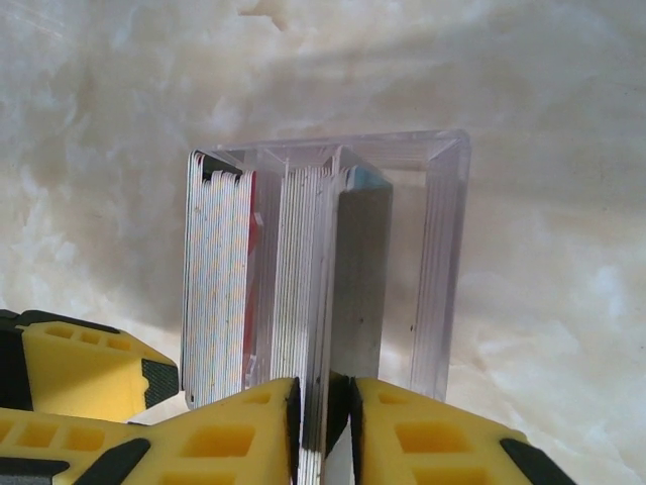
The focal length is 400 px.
Q1. I want to know how far the point at (357, 178) is from the camera. Tell me briefly.
A1. About 10.4 cm.

Q2. Tell me how far into the scene the point at (258, 217) sits, measured from the camera. Tell me briefly.
A2. It's about 12.3 cm away.

Q3. Distance between the point at (357, 178) and the point at (490, 38) please
Tell me briefly.
A3. The distance is about 9.1 cm.

Q4. Does the camera see the point at (612, 443) from a shorter distance than the point at (310, 312)? (yes/no)
A4. no

